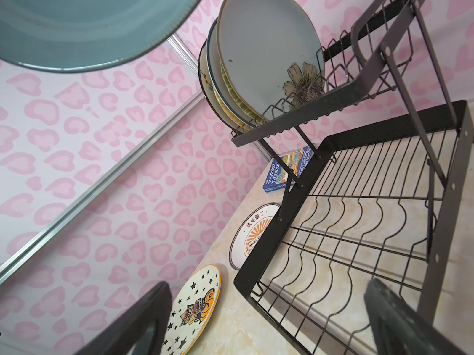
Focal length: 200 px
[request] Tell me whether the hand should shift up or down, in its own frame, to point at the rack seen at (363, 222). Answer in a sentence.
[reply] To aim directly at the rack seen at (363, 222), the end effector must shift, in its own frame, down.
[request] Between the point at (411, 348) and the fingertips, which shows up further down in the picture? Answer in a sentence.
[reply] The point at (411, 348) is further down in the picture.
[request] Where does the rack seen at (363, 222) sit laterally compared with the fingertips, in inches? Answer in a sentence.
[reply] The off-center distance of the rack seen at (363, 222) from the gripper centerline is 7.2 inches right.
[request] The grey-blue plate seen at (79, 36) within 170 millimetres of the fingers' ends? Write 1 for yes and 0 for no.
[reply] 0
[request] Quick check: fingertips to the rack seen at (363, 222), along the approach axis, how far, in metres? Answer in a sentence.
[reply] The forward distance from the fingertips along the tool axis to the rack seen at (363, 222) is 0.227 metres.
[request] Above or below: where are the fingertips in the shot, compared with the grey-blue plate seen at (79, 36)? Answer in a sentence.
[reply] The fingertips appear below the grey-blue plate seen at (79, 36) in the shot.
